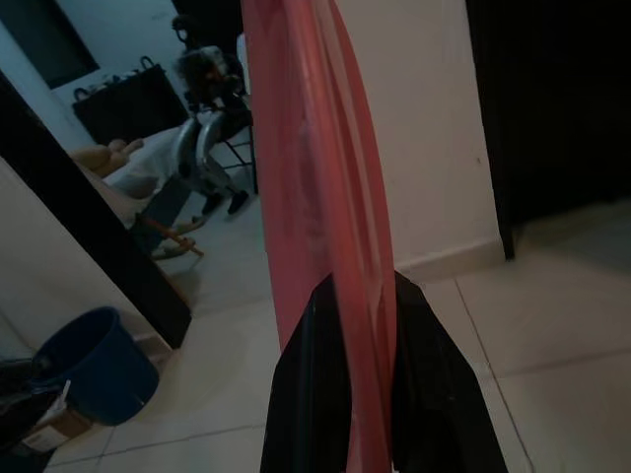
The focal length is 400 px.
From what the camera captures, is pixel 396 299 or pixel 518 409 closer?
pixel 396 299

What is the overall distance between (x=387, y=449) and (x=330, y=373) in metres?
0.016

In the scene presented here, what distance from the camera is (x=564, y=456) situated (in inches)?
30.42

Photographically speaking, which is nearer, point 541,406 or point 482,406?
point 482,406

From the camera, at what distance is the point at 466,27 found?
85.2 centimetres

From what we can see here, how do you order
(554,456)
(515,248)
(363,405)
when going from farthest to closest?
(515,248) > (554,456) > (363,405)

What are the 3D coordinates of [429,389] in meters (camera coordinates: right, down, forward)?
(0.019, 0.025, 0.064)

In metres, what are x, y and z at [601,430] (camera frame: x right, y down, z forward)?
(0.564, 0.388, 0.779)

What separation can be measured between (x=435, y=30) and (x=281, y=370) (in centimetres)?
94.5

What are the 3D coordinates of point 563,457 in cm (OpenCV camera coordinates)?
(48.6, 43.8, 77.2)

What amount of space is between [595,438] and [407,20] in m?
0.916

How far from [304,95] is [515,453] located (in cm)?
95.4

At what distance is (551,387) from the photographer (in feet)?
2.767

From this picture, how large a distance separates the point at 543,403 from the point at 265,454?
0.964m

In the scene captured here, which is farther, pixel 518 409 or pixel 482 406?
pixel 518 409

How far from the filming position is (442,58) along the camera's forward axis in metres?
0.884

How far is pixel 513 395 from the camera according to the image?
85.5cm

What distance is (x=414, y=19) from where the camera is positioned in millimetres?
846

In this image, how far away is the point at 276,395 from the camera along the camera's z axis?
67 millimetres

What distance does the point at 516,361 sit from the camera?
902 millimetres

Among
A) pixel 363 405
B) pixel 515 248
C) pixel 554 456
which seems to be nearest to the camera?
pixel 363 405

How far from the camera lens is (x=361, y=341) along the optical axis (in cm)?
6.5
